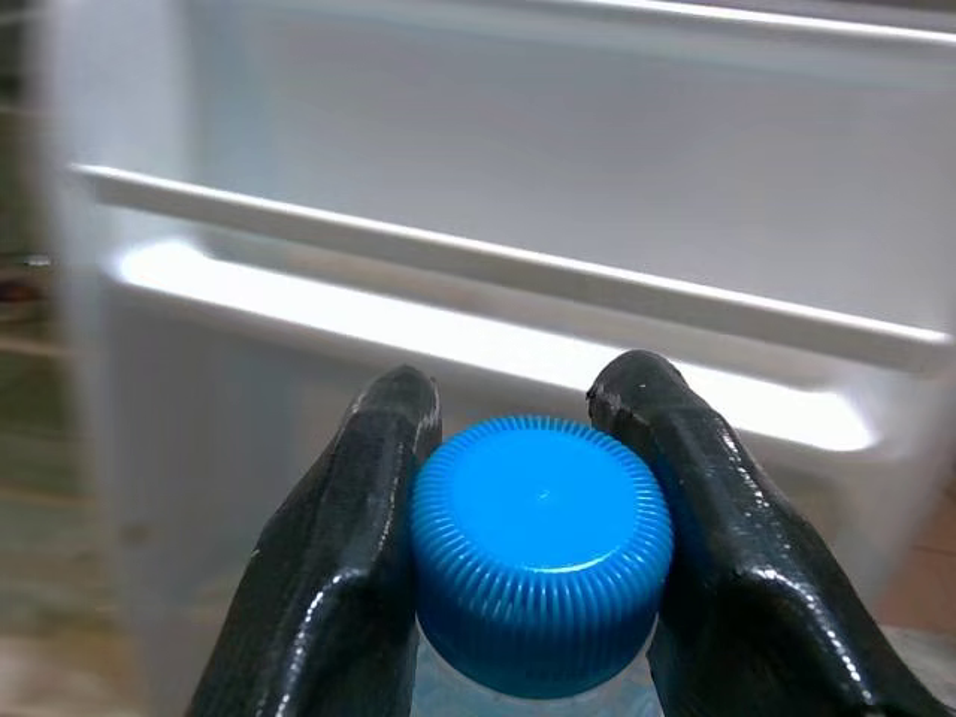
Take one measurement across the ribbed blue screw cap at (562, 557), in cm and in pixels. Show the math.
Actual size ≈ 2.6 cm
Opposite edges: (416, 557), (669, 557)
Apparent size = 669 - 416 = 253 px
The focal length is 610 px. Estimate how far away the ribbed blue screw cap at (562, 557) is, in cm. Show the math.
Distance from the camera = focal length * actual size / apparent size = 610 * 2.6 / 253 = 6.3 cm
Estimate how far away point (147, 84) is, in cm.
27.9
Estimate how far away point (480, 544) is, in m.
0.061
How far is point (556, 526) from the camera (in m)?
0.063
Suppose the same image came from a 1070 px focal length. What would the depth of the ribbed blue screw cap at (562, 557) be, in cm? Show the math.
Distance from the camera = focal length * actual size / apparent size = 1070 * 2.6 / 253 = 11.0 cm
